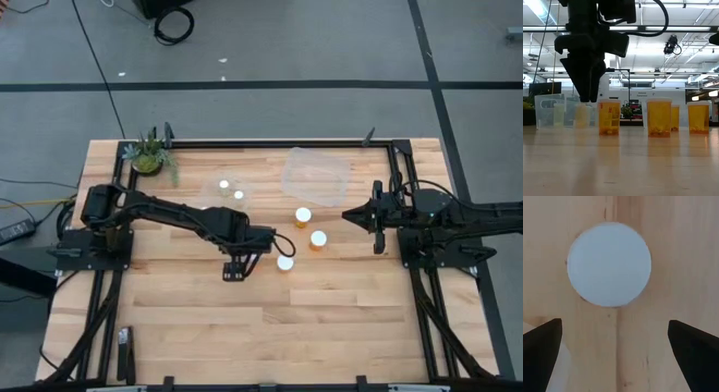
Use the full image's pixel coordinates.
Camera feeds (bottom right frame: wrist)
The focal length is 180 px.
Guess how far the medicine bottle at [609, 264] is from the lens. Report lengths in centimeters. 9.7 centimeters
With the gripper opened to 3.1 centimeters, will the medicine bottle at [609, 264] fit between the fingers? no
